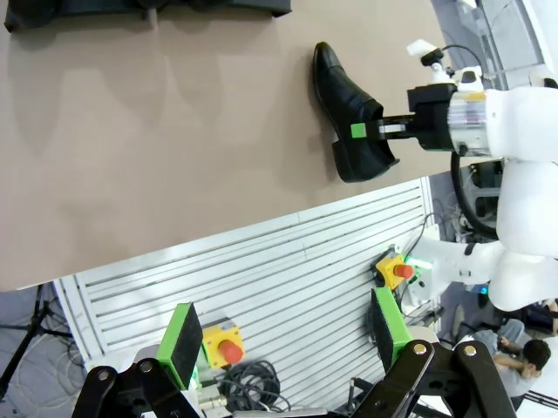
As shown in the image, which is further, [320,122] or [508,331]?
[508,331]

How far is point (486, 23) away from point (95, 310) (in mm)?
4585

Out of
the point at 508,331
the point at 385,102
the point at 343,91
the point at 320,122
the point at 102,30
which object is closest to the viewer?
the point at 102,30

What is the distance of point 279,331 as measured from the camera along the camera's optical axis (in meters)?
0.698

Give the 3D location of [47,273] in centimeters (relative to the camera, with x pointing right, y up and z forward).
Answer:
(-32.3, -8.1, 34.5)

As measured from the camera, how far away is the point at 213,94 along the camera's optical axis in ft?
1.524

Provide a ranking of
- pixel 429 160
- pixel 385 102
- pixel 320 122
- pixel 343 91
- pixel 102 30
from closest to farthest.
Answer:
pixel 102 30 → pixel 343 91 → pixel 320 122 → pixel 385 102 → pixel 429 160

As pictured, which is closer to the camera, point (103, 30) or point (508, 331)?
point (103, 30)

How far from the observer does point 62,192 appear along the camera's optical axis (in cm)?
35.6

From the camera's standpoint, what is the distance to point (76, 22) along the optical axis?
339mm

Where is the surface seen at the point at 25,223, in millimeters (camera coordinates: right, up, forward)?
(-348, -12, 328)

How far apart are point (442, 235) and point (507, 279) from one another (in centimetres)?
187.3

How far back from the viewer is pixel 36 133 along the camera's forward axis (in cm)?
33.0

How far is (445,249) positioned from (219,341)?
2.159 ft

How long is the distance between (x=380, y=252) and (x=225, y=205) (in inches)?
21.06

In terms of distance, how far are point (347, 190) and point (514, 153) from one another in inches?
13.65

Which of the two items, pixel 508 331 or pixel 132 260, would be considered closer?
pixel 132 260

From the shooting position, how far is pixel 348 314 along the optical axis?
805mm

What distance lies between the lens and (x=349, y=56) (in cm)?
60.9

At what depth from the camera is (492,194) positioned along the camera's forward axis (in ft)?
7.239

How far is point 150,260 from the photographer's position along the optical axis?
0.553m

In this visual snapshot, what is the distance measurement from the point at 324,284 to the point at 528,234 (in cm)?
51.9

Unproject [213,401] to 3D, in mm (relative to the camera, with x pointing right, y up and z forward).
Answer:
(-140, -381, 553)
